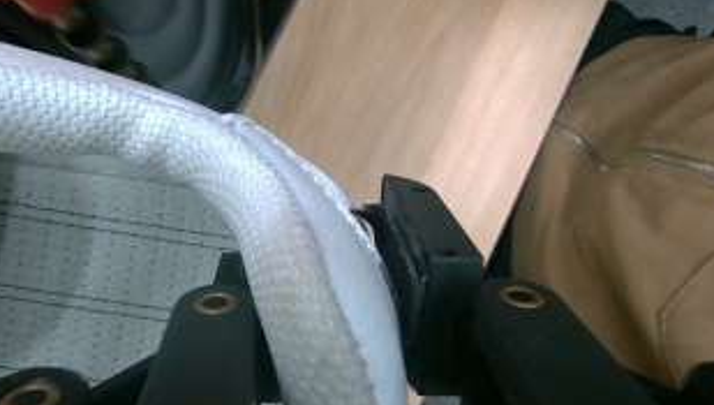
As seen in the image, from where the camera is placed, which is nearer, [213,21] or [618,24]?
[213,21]

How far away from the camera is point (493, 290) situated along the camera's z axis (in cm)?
8.2

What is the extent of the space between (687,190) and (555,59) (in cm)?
15.9

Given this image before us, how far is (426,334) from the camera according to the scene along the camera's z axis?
0.276ft

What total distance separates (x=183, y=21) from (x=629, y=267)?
36.0 centimetres

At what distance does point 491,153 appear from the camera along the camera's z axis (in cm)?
45.9

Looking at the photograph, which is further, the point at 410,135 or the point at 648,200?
the point at 410,135

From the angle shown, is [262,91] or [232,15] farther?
[262,91]

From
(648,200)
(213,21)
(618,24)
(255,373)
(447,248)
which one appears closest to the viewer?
(255,373)

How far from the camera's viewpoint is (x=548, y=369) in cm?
6.4

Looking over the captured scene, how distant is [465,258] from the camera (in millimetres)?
83

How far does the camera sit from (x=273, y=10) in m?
0.433

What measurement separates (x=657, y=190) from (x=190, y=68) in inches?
13.76

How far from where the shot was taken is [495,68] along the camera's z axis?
1.522 feet

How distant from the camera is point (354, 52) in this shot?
17.71 inches

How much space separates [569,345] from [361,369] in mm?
28

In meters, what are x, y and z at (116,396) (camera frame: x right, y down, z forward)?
(-0.033, 0.027, 0.065)

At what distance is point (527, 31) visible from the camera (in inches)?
18.49

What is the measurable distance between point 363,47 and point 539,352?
414 mm

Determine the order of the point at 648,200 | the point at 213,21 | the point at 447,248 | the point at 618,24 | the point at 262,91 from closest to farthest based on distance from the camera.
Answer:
the point at 447,248 → the point at 213,21 → the point at 648,200 → the point at 262,91 → the point at 618,24

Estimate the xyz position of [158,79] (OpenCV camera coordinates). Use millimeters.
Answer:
(-132, -81, 324)

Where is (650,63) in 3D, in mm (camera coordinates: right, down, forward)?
(263, -125, 488)

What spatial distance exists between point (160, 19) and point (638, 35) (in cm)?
48.3
